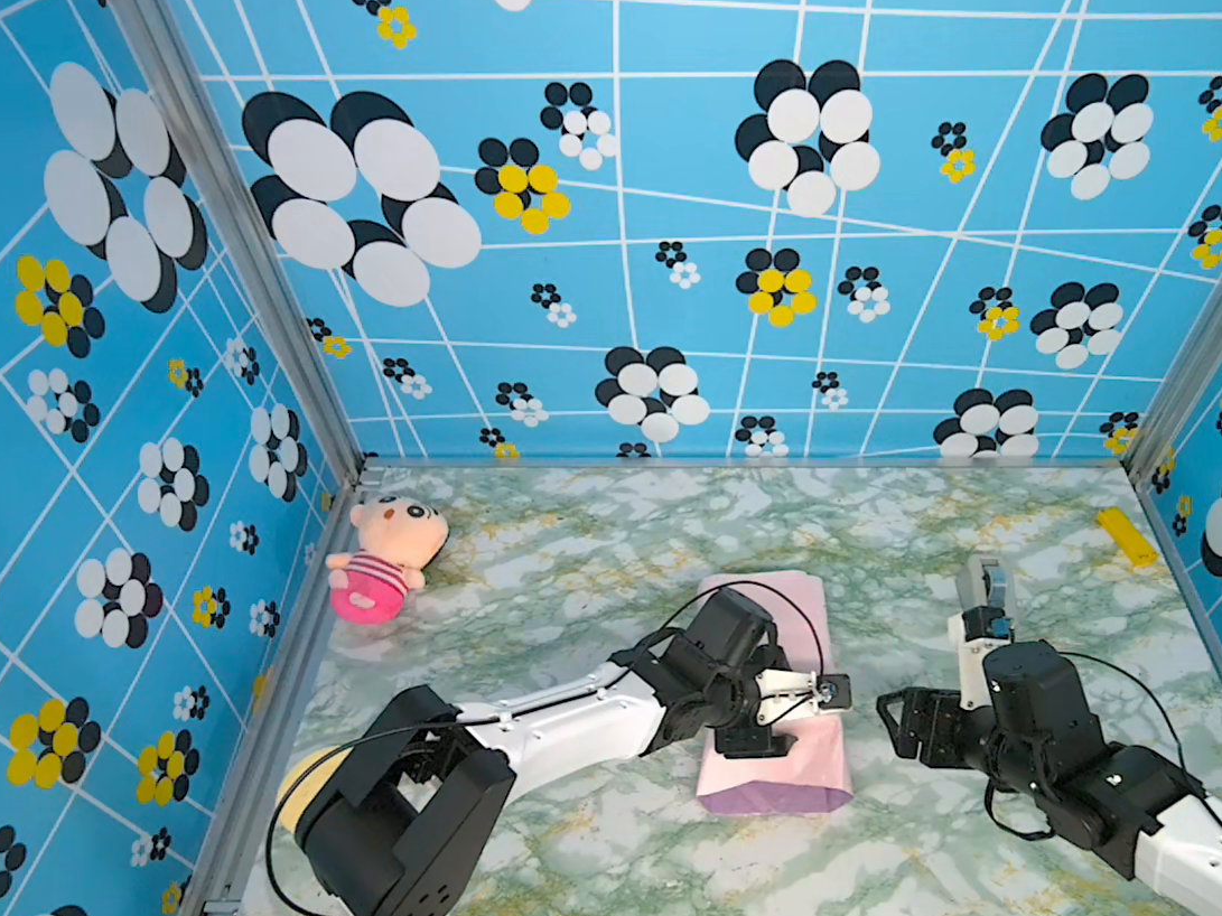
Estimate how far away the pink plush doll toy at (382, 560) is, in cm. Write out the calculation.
True size ≈ 17.5 cm
Edge pixels: (350, 623), (413, 497)
Apparent size = √((413 - 350)² + (623 - 497)²) = 141 px
Focal length ≈ 820 px
Distance from the camera = focal length · true size / apparent size = 820 · 17.5 / 141 = 101.8 cm
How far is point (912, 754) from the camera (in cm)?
75.3
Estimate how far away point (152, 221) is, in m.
0.824
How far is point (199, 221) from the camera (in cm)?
90.9
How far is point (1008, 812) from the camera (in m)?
0.896
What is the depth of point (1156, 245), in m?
1.000
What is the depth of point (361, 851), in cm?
47.4
